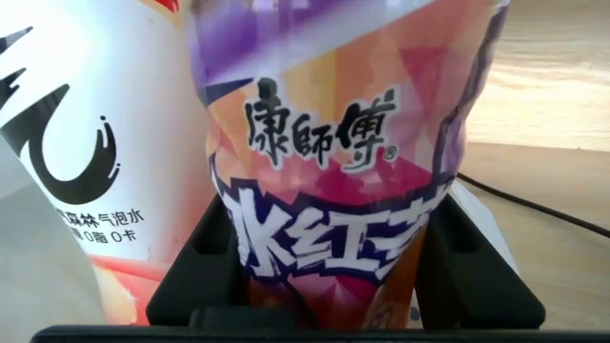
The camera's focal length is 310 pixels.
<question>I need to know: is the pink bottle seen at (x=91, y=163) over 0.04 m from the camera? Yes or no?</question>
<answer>yes</answer>
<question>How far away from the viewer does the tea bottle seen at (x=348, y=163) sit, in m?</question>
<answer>0.057</answer>
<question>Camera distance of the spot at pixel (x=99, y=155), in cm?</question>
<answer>8.3</answer>
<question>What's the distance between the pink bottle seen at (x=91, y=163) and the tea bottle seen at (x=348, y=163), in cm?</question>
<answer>7.1</answer>
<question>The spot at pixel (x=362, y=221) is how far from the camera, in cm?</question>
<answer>6.3</answer>
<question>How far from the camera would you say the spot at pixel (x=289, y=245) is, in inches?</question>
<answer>2.6</answer>
